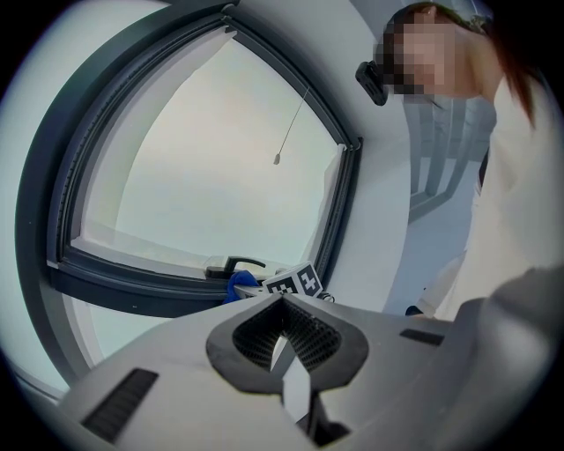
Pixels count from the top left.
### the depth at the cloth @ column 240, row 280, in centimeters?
approximately 29.8 cm

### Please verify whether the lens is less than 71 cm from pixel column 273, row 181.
yes

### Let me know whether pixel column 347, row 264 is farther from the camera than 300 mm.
yes

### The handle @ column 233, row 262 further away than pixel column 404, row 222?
no

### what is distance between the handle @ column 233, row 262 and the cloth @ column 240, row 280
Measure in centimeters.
approximately 6.0 cm

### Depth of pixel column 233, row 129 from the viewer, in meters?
approximately 0.302 m

